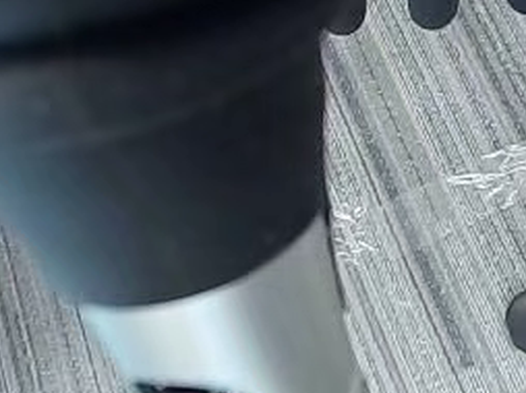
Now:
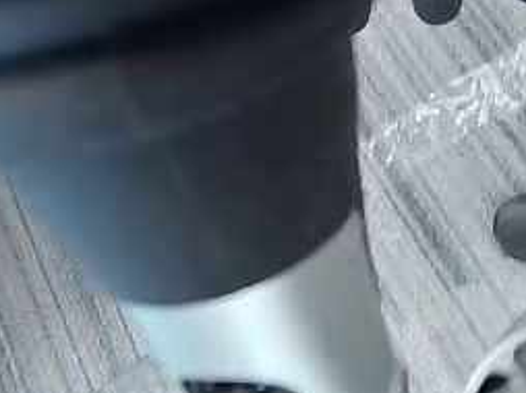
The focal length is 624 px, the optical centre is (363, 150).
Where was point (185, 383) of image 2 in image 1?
on the gripper
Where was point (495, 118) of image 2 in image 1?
[523, 202]
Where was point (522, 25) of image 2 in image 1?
out of view
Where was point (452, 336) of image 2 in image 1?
out of view
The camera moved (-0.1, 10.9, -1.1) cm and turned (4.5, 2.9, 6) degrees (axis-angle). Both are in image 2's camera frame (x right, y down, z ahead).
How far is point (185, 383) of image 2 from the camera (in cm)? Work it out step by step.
Match in image 1: it moves with the camera, so can't triangulate
Depth ~ 6.5 cm
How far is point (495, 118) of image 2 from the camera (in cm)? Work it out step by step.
Match in image 1: (523, 202)
Lens distortion: small
Corrected for the turn = (523, 202) rotated by (-4.5, -2.9, -6) degrees = (498, 235)
Shift in y = 235 - 118 = 117 px
Pixels from centre = 235 - 150 = 85 px
Depth = (focal length * move down - pixels from centre * move ahead) / shift = (624 * 10.9 - 85 * (-1.1)) / 117 = (6801.6 - (-93.5)) / 117 = 6895.1 / 117 = 58.9 cm
